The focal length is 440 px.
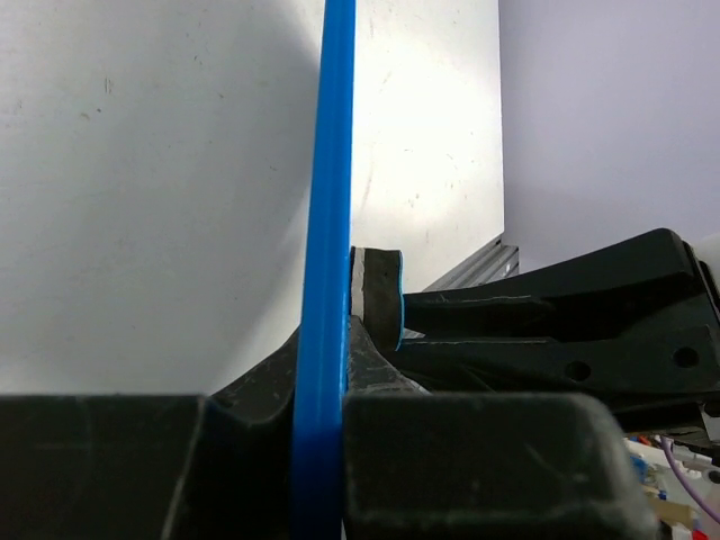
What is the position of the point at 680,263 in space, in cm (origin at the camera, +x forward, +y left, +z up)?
(16.0, -12.0, 0.4)

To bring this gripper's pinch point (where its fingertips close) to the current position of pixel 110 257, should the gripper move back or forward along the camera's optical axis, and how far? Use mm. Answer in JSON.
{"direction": "forward", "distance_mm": 58}

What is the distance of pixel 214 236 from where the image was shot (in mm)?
257

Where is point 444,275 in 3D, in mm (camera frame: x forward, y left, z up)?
(559, -118, -1)

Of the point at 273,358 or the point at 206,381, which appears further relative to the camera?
the point at 206,381

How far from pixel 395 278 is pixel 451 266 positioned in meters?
0.418

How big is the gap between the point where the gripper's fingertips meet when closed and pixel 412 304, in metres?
0.046

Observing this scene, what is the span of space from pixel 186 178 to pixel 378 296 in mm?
137

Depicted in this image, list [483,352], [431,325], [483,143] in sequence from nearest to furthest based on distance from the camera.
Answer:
[483,352] < [431,325] < [483,143]

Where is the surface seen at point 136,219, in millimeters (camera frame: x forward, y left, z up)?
(218, 106, 27)

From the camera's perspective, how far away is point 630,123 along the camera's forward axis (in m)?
0.669

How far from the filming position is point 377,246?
0.413m

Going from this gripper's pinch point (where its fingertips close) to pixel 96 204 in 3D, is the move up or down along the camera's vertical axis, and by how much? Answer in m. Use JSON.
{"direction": "up", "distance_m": 0.049}

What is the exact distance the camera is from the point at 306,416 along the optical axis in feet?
0.223

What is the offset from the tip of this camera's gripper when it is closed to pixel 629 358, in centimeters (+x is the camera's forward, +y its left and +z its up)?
(0.6, -10.4, -1.3)

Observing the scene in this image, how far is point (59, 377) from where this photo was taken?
192mm

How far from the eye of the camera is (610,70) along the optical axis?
66.2 cm

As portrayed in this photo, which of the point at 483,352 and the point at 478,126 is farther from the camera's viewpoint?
the point at 478,126

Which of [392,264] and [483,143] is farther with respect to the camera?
[483,143]

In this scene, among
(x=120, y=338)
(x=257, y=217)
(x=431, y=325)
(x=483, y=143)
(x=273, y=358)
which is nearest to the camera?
(x=273, y=358)

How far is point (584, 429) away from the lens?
0.032m

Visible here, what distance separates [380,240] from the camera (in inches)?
16.43

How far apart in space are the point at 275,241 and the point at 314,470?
9.62 inches

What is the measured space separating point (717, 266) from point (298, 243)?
236 millimetres

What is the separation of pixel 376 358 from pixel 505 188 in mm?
764

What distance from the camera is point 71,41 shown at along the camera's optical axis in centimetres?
18.8

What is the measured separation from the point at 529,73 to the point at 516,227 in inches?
10.21
